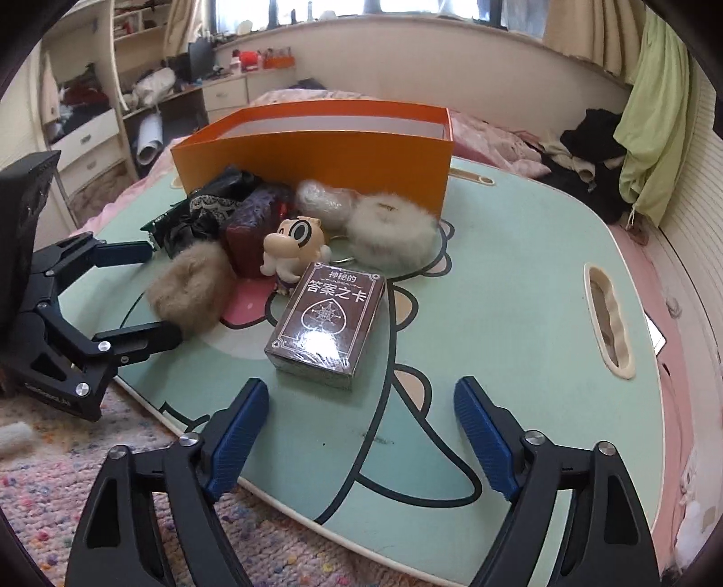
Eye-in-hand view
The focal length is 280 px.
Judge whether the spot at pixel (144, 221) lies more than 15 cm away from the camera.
Yes.
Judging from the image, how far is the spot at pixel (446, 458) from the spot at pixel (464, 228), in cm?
My estimate is 16.3 cm.
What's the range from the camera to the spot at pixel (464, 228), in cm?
Roughly 20.1 cm from the viewpoint.
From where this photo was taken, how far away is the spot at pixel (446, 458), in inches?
I'd estimate 4.2 in.
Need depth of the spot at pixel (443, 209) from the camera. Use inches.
The camera is 8.5 in from the spot at pixel (443, 209).
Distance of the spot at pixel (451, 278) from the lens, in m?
Looks like 0.169 m.
